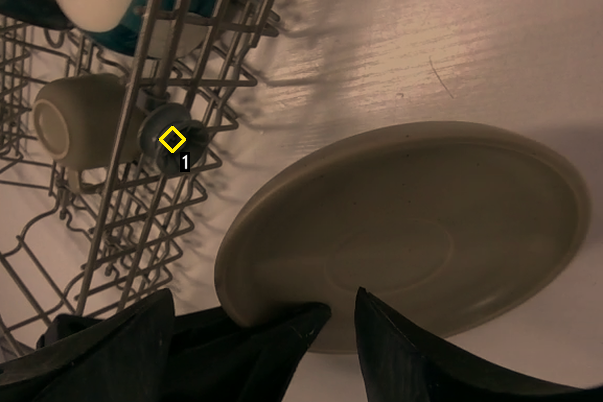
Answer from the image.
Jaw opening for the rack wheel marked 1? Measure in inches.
1.2
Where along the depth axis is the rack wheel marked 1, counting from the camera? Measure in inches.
7.2
